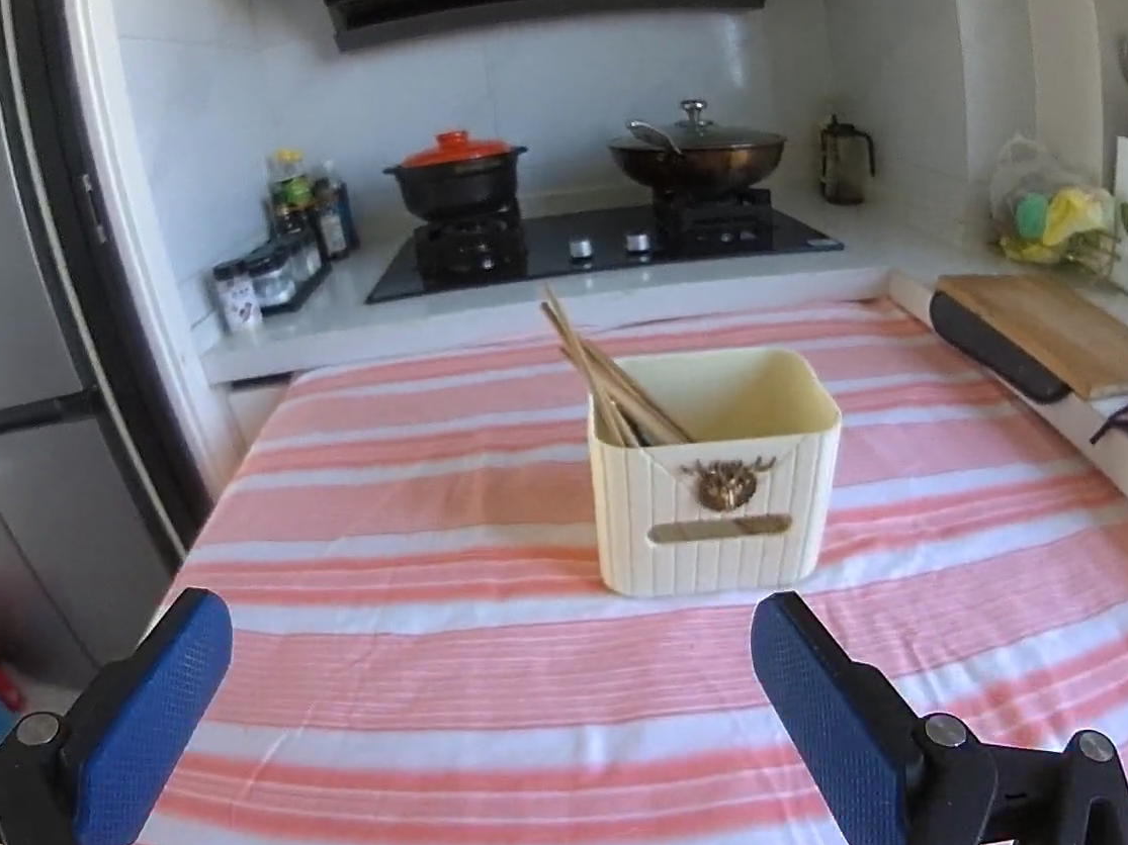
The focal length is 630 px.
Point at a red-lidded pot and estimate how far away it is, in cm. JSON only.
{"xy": [455, 179], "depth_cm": 96.5}
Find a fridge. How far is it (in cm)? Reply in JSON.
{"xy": [12, 398], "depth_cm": 85.1}
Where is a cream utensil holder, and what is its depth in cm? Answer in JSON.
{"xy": [725, 512], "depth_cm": 36.8}
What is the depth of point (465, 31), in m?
1.13
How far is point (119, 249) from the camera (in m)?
0.71
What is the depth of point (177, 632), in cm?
9.2
